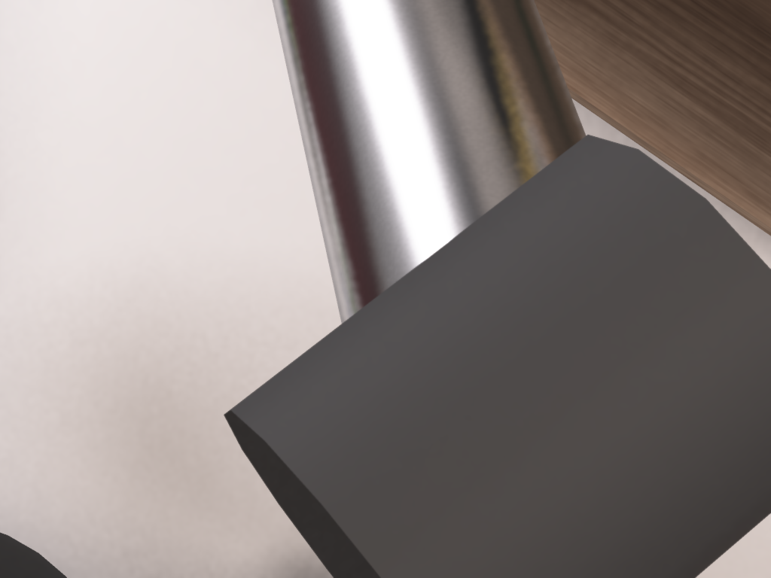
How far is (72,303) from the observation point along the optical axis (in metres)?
0.755

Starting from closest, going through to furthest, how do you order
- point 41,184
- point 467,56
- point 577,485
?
1. point 577,485
2. point 467,56
3. point 41,184

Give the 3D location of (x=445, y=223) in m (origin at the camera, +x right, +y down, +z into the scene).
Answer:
(0.009, -0.009, 0.240)

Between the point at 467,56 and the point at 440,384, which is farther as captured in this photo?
the point at 467,56

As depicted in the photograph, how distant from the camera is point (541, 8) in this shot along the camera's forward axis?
2.610 ft

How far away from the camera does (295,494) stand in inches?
8.97

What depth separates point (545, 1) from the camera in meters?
0.797

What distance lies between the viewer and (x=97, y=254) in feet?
2.500

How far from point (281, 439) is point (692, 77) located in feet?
1.980

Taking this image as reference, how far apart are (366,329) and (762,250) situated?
569 mm

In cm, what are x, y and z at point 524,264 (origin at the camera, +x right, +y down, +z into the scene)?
(1.8, -0.3, 22.2)

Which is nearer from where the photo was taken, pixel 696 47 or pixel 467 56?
pixel 467 56

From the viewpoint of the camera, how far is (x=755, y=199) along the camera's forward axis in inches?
30.22

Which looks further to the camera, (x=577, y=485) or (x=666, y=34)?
(x=666, y=34)

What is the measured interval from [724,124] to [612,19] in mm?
73

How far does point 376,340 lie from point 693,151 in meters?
0.574

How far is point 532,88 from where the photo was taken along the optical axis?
26.2 cm

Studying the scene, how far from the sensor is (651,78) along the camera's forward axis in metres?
0.785

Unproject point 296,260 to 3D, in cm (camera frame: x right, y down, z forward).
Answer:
(-4.1, -1.3, 76.3)

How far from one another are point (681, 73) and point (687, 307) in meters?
0.588

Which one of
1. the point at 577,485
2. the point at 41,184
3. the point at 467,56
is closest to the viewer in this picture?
the point at 577,485

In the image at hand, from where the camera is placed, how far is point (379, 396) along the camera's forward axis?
0.215m

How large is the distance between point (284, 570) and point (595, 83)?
0.876ft
